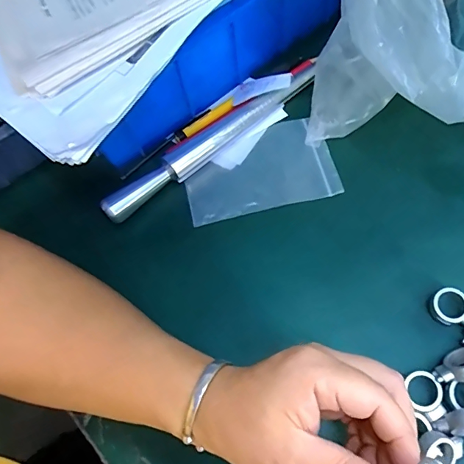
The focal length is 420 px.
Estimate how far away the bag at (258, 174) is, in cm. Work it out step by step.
Edge pixels: (184, 185), (330, 152)
Actual size ≈ 12.4 cm
Size in the image = √((330 − 184)² + (185 − 152)²) = 150 px
Distance from the camera = focal length × actual size / size in the image = 420 × 12.4 / 150 = 34.7 cm
